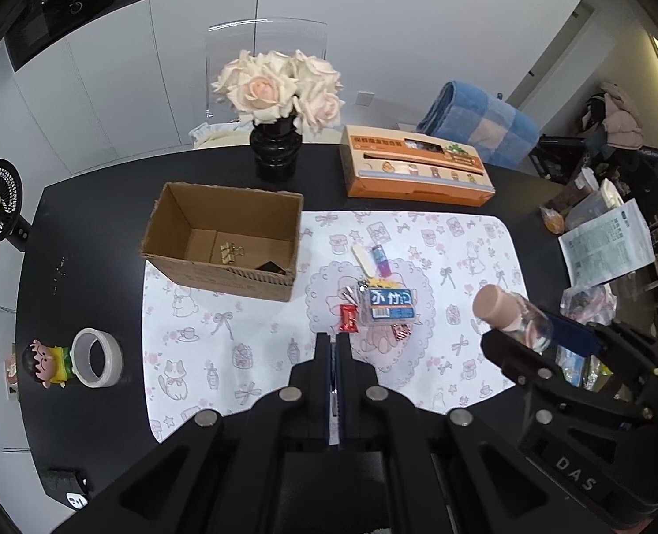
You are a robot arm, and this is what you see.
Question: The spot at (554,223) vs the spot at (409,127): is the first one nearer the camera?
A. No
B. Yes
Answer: B.

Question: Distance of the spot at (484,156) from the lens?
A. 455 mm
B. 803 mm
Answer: B.

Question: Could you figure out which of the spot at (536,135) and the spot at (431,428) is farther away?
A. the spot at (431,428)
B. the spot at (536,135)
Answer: B.

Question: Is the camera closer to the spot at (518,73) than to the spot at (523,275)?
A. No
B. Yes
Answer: A.

